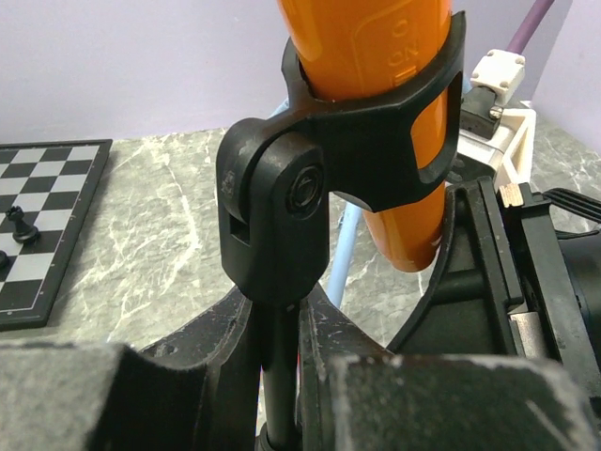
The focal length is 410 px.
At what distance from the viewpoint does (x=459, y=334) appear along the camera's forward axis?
0.494ft

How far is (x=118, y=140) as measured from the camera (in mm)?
627

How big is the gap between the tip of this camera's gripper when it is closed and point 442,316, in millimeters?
63

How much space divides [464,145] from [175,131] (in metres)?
0.541

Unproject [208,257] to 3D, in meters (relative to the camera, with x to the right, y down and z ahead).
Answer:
(-0.101, 0.036, 0.447)

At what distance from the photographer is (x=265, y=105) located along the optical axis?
66.4cm

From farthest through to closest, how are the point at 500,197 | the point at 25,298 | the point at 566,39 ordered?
the point at 566,39 > the point at 25,298 > the point at 500,197

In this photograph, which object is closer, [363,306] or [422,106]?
[422,106]

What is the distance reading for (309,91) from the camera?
0.093 metres

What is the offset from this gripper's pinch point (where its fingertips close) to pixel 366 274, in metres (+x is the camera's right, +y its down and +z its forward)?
(0.077, 0.034, 0.286)

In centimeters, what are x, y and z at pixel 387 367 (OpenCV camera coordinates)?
(0.7, 1.2, 3.3)

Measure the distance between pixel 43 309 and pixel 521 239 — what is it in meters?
0.388

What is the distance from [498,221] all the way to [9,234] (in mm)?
480

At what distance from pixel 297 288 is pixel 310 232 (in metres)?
0.015

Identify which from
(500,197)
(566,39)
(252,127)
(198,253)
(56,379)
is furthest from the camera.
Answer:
(566,39)

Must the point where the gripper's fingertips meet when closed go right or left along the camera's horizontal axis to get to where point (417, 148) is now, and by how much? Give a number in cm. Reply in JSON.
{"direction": "right", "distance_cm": 3.7}

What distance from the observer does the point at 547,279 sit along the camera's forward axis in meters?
0.139

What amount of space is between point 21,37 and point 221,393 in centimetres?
63.2

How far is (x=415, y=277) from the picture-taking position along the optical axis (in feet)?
1.421

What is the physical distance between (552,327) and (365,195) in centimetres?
8.1

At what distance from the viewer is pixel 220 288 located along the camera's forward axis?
41.4 cm

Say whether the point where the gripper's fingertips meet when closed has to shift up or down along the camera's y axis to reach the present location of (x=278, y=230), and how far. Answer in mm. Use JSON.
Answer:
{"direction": "up", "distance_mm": 17}

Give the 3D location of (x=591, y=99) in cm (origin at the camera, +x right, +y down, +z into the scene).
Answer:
(48.8, -21.2, 67.4)

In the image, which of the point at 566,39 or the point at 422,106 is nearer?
the point at 422,106

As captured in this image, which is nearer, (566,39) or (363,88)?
(363,88)

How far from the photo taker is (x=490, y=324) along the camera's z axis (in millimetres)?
148

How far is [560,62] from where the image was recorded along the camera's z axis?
28.41 inches
